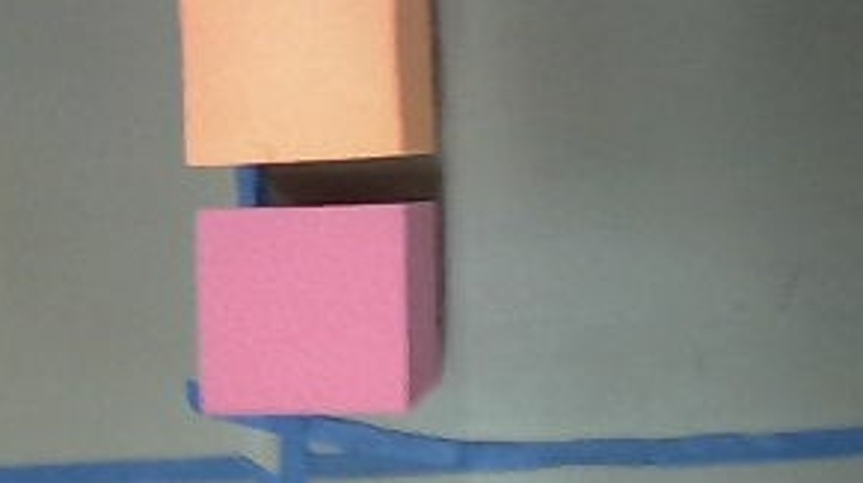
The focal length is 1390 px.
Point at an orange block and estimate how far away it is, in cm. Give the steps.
Location: (303, 25)
Edges: (184, 53), (432, 39)
Span in the image = √((432 − 184)² + (53 − 39)²) = 248 px
Physical span ≈ 7.3 cm
Distance = focal length × physical span ÷ span in the image = 1390 × 7.3 ÷ 248 = 40.9 cm
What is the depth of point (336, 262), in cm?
39.1
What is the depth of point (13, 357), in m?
0.459
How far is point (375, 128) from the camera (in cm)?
38.2
